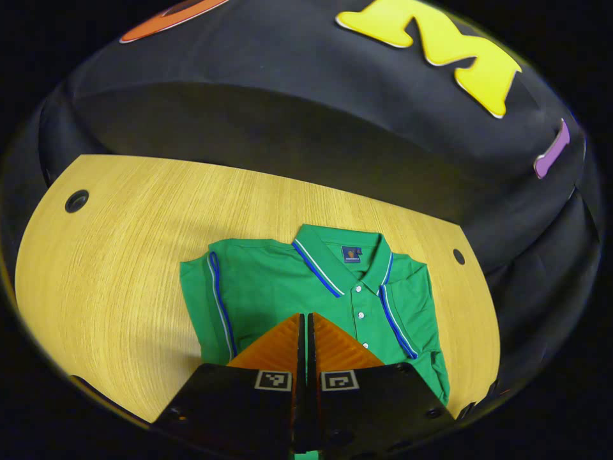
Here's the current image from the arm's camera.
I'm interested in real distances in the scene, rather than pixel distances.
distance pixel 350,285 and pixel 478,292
Around 40 cm, point to point.
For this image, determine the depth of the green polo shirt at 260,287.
Around 21 cm.
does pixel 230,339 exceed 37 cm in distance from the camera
Nope
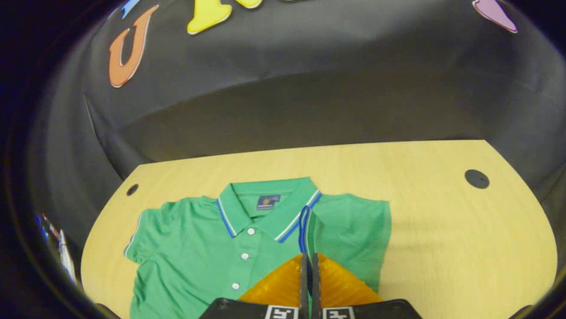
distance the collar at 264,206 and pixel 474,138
Around 50 cm, point to point.
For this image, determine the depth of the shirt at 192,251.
Around 23 cm.
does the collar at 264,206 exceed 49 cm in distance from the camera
Nope
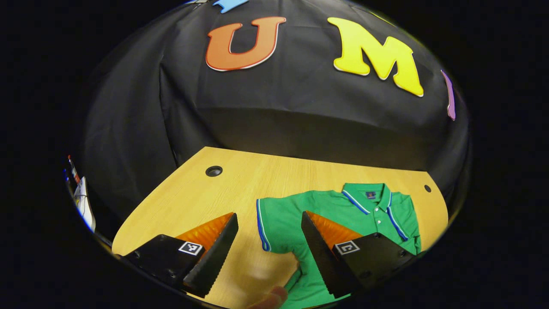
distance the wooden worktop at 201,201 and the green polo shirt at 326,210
Around 27 cm, point to point.
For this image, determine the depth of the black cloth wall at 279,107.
Around 37 cm.
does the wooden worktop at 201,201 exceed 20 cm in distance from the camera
Yep
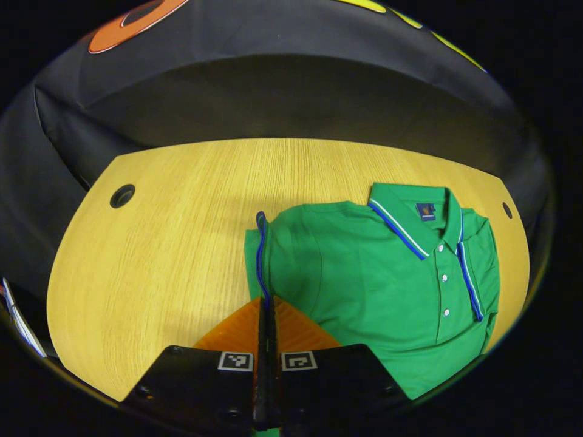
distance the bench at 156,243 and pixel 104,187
Around 21 cm, point to point.
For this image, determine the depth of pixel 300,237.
Around 18 cm.
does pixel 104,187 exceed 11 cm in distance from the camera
Yep
